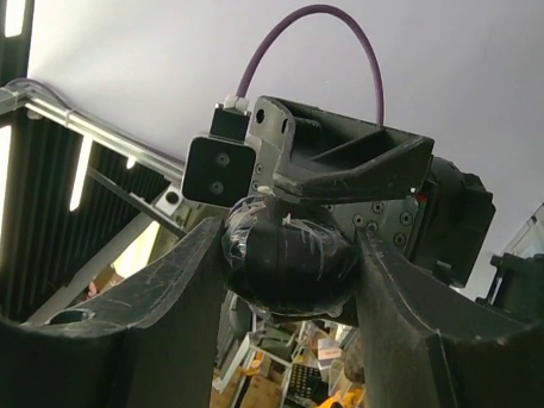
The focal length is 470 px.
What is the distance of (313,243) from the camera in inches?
4.95

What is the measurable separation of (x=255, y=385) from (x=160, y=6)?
4.095m

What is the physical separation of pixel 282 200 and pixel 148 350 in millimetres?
76

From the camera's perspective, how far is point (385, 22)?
2.158 ft

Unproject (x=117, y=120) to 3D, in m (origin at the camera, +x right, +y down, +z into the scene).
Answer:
(-0.289, -0.157, 0.882)

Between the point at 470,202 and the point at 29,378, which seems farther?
the point at 470,202

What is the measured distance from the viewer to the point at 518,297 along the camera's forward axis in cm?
43.6

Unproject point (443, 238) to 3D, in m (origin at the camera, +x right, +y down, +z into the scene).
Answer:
(0.117, 0.023, 0.312)

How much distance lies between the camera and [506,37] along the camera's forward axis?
0.621 m

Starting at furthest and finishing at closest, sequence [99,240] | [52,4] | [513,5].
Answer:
1. [99,240]
2. [52,4]
3. [513,5]

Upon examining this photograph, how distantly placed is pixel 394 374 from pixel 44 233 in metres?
4.290

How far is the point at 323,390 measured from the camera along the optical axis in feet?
11.997

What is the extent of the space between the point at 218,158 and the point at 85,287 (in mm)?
4666

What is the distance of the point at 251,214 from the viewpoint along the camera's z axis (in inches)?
5.33

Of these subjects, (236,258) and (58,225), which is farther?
(58,225)

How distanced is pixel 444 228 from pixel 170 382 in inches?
9.93

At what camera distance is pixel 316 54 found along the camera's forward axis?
2.335 ft

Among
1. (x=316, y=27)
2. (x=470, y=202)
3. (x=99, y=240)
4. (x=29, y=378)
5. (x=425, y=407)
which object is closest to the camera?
(x=29, y=378)

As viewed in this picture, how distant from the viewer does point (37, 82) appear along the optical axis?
886 mm

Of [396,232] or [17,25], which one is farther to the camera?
[17,25]

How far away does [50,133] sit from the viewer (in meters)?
3.451

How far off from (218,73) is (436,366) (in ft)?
2.489

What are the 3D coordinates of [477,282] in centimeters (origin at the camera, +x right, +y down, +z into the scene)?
(35.2, 13.4, 78.2)
